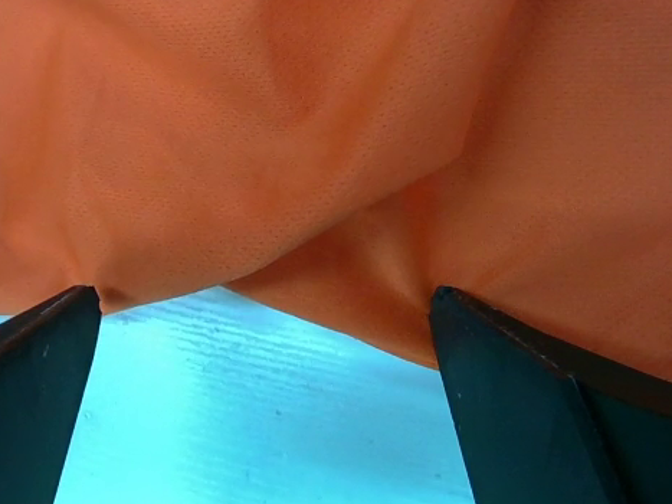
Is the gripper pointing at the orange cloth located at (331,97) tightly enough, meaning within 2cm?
No.
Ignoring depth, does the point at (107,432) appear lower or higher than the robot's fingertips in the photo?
In the photo, the point at (107,432) appears lower than the robot's fingertips.
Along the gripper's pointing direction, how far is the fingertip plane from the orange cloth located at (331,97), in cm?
Around 3.3cm forward.
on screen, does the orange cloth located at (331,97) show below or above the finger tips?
In the picture, the orange cloth located at (331,97) is above the finger tips.
